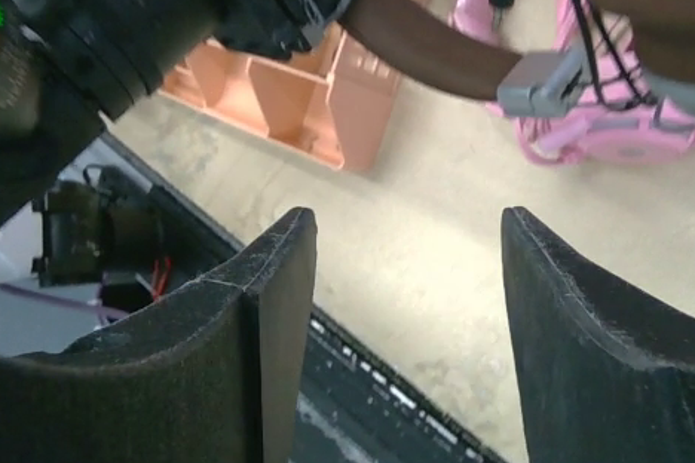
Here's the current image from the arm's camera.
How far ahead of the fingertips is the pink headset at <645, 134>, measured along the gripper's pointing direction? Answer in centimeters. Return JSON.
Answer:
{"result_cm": 15.4}
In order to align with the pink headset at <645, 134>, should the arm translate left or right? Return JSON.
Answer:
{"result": "right"}
